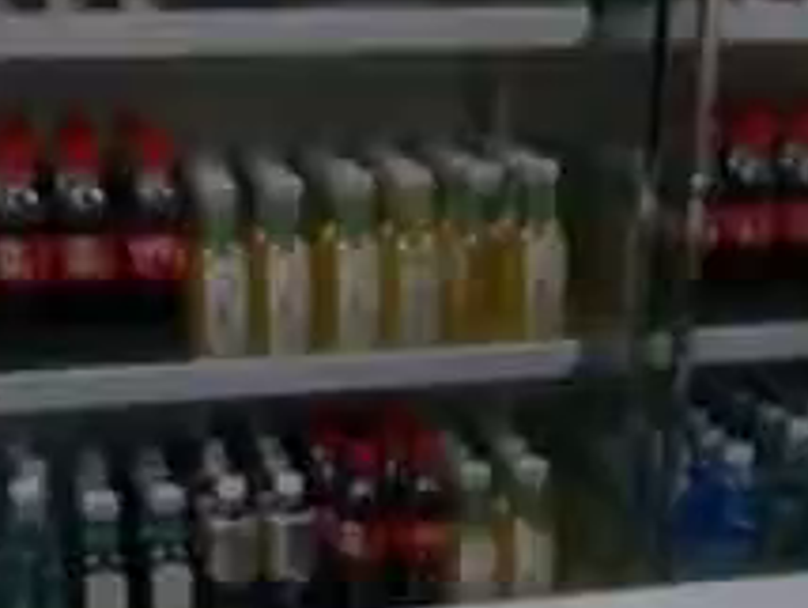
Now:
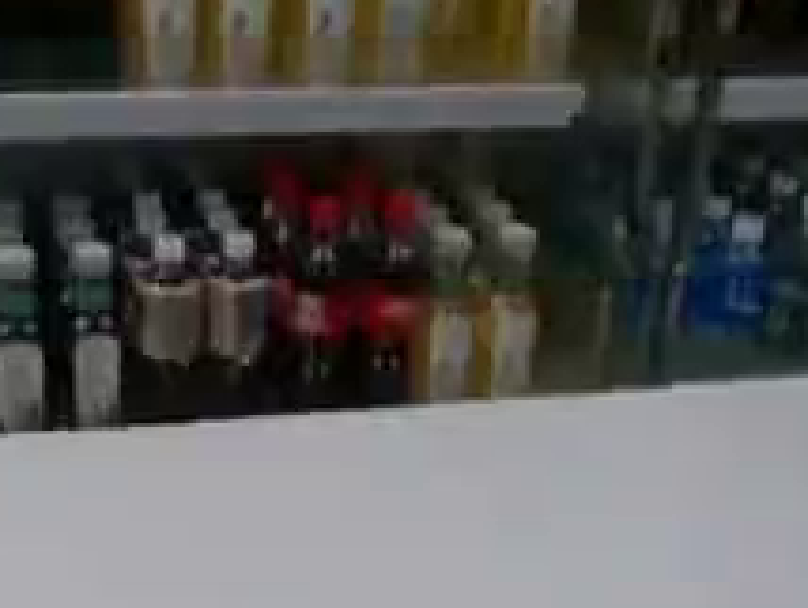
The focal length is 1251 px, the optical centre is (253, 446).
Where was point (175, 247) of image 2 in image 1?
[237, 487]
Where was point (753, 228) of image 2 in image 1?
[743, 452]
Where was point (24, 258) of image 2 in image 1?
[110, 501]
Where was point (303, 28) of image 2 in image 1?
[337, 308]
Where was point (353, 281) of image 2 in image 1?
[389, 511]
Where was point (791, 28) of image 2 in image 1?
[757, 287]
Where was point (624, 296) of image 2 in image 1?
[629, 515]
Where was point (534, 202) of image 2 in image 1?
[548, 437]
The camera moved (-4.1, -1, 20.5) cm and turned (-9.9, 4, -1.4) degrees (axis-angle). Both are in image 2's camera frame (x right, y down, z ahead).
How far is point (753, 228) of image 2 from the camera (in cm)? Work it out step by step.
Same point in image 1: (743, 452)
Lens distortion: small
With the camera's turn undone = (743, 452) rotated by (9.9, -4, 1.4) degrees = (653, 247)
Shift in x = 653 - 753 = -100 px
Pixels from centre = 653 - 253 = 400 px
Depth = (focal length * move right - pixels from centre * move ahead) / shift = (1251 * (-4.1) - 400 * 20.5) / (-100) = (-5129.1 - 8200) / (-100) = -13329.1 / (-100) = 133.3 cm
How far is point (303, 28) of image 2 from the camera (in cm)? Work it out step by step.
Same point in image 1: (337, 308)
Lens distortion: small
With the camera's turn undone = (337, 308) rotated by (9.9, -4, 1.4) degrees = (257, 84)
Shift in y = 84 - 28 = 56 px
Pixels from centre = 84 - 446 = -362 px
Depth = (focal length * move down - pixels from centre * move ahead) / shift = (1251 * (-1) - (-362) * 20.5) / 56 = (-1251 - (-7421)) / 56 = 6170 / 56 = 110.2 cm
